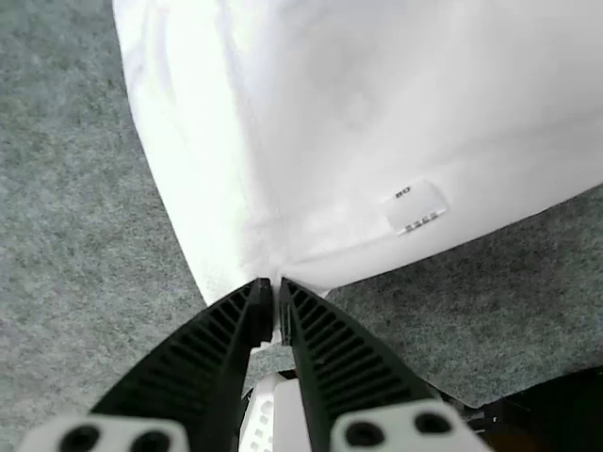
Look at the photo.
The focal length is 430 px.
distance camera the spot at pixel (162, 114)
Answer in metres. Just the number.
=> 0.141
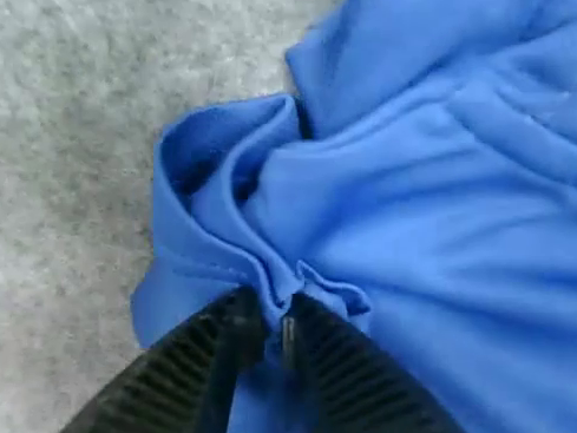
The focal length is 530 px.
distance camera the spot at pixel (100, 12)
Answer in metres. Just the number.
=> 0.107
